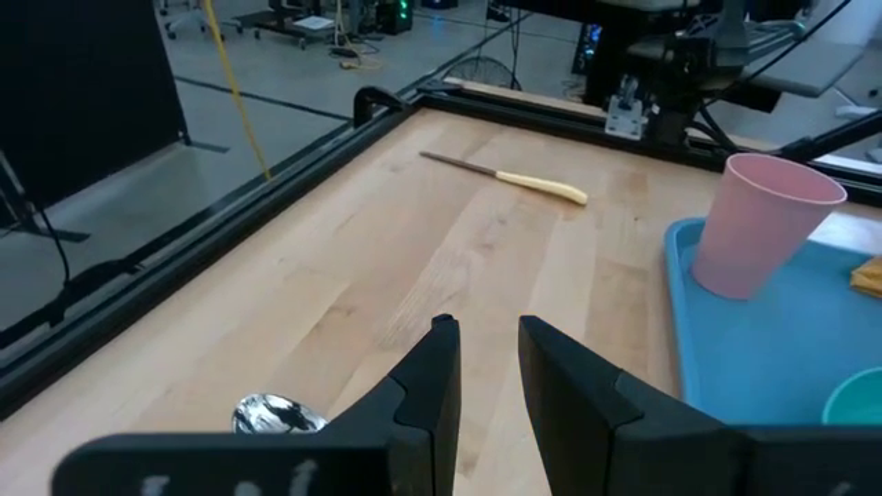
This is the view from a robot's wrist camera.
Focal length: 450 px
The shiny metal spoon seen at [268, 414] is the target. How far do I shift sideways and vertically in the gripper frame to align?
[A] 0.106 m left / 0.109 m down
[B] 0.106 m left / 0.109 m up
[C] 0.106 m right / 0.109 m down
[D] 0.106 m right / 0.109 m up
A
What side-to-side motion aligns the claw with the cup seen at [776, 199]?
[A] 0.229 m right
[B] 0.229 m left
A
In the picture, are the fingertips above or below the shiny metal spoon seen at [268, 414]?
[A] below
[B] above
B
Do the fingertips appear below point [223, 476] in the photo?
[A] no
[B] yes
A
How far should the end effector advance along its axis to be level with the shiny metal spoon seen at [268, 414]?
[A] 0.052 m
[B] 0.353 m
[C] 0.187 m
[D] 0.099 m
D
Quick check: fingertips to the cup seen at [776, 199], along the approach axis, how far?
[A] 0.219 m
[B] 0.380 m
A
